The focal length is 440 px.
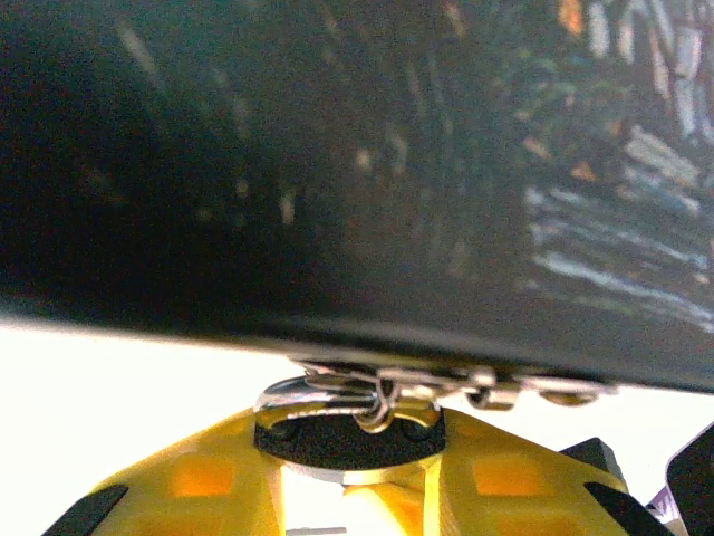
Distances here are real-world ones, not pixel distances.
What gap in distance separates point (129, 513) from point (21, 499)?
256mm

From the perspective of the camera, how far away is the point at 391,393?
78 millimetres

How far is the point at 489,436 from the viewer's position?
0.250ft

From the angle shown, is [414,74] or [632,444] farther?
[632,444]

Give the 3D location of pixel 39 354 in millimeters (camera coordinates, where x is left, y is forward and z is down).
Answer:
(145, 202, 40)

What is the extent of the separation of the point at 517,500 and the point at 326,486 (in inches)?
11.54

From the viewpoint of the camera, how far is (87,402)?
22.3 centimetres

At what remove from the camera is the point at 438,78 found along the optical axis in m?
0.065

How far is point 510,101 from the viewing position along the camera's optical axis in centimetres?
6.7

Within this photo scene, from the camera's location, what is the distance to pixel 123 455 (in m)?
0.246

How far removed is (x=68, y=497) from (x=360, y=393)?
262 mm

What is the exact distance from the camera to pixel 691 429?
48.9 centimetres

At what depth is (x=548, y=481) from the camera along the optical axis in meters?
0.065

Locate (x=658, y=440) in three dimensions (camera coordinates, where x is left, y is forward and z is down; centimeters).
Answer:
(-33.8, 47.5, 18.7)

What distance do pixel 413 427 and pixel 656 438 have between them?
1.737 ft

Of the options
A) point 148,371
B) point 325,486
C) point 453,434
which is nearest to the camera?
point 453,434

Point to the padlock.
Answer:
(336, 437)

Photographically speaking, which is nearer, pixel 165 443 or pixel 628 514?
pixel 628 514

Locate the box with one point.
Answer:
(336,168)
